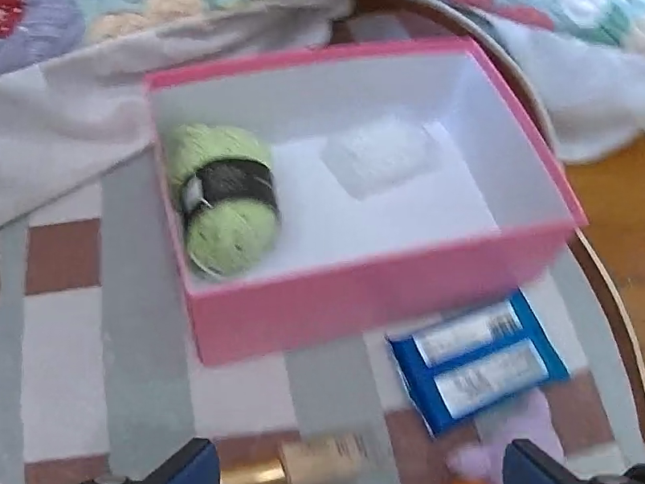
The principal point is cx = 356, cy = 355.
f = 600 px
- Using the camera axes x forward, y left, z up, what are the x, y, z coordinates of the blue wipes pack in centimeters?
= (42.6, -7.5, -4.2)
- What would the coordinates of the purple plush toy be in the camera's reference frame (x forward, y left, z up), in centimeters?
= (42.2, -12.5, -8.0)
